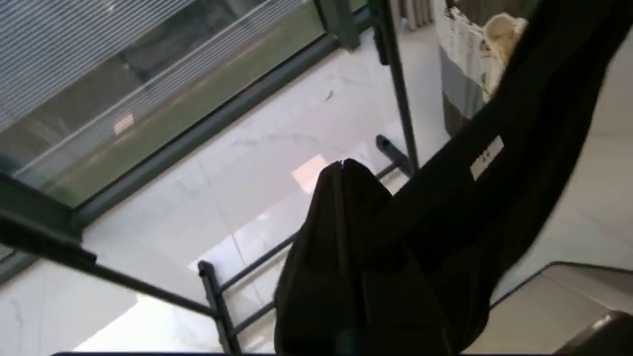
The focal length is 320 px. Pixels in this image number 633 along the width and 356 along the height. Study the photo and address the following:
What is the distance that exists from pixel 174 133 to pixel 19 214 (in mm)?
632

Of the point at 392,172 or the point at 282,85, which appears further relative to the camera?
the point at 282,85

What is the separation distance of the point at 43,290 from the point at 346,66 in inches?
63.40

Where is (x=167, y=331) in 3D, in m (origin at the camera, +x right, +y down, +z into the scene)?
(-0.468, 0.491, 1.030)

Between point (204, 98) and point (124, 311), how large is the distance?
896 mm

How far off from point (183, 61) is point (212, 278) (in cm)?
85.5

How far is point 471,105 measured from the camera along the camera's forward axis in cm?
77.0

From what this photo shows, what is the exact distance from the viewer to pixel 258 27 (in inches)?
53.09

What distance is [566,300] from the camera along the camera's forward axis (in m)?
0.496

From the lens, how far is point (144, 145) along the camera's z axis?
142.2 cm

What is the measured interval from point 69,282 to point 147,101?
0.808 metres

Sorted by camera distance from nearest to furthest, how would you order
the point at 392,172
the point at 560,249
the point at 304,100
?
the point at 560,249
the point at 392,172
the point at 304,100

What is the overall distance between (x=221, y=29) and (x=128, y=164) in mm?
722

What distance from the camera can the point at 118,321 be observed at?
3.672ft

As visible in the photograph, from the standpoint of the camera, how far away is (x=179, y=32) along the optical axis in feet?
4.000

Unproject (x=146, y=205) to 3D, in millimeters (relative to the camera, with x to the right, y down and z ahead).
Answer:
(-730, 113, 1411)

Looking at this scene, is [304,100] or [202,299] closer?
[202,299]

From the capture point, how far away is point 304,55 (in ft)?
4.918

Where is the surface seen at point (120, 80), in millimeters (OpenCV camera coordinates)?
(-736, -378, 1222)

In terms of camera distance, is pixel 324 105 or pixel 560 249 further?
pixel 324 105

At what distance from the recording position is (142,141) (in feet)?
4.616

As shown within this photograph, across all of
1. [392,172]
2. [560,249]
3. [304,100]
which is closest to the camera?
[560,249]

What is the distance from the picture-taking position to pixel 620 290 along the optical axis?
1.564 ft
